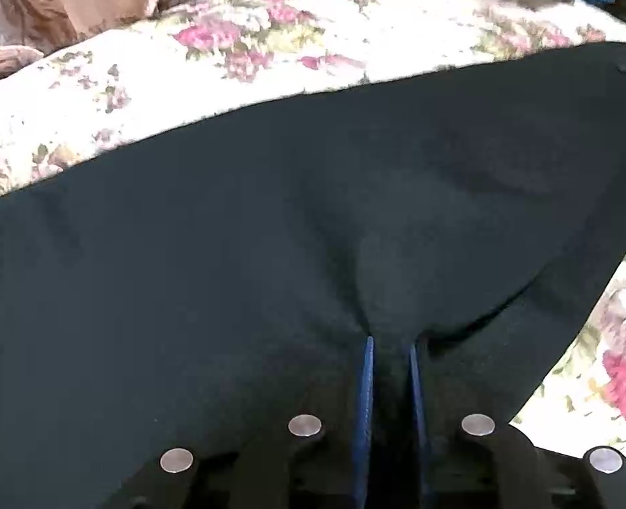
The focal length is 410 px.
### I need to know: is the spot at 621,35 over 40in from the camera?
No

### In this picture, how far from the camera is the spot at 467,430, in inches?
2.7

### Let me know the depth of the floral-covered cushion at pixel 271,31. I need it in inches.
14.5

### Figure out the depth difference between the spot at 206,99 and the closer spot at 393,126
I need it in inches.
2.9

### Estimate the camera's range to the spot at 372,179. I need it in inches.
7.4

### Let me know the depth of the spot at 476,189. I need it in inches.
7.3

